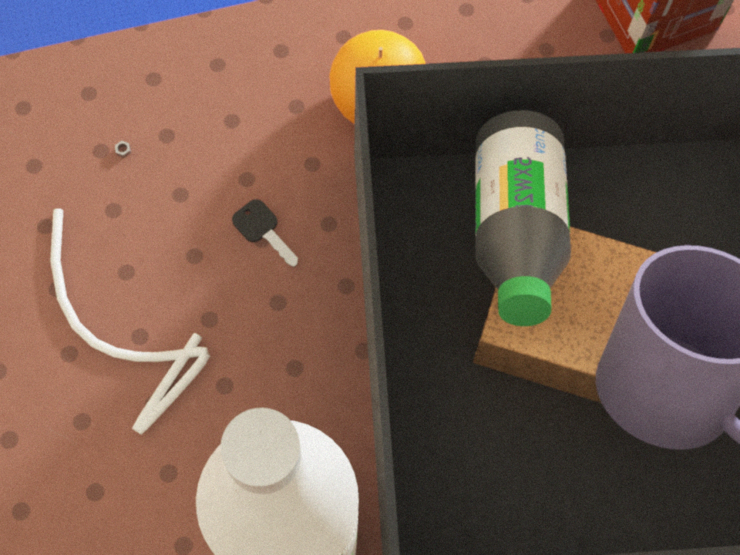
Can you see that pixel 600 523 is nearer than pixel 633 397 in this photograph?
No

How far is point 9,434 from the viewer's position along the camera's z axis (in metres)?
0.753

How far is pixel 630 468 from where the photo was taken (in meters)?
0.749

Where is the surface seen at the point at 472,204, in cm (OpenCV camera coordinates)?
(7.0, -5.0, 81.1)

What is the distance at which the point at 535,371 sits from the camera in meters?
0.746

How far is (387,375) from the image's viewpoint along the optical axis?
768mm

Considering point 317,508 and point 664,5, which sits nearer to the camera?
point 317,508

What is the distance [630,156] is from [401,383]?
229 millimetres

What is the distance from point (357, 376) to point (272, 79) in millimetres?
227

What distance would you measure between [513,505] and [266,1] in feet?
1.319

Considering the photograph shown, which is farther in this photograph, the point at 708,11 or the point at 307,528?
the point at 708,11

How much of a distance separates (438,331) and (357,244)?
0.268ft

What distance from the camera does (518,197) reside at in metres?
0.688

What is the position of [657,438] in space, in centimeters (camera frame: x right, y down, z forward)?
(16.1, 9.1, 66.7)

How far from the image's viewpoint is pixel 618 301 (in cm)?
73.5

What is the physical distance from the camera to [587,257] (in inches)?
29.34

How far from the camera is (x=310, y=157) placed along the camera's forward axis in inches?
32.44
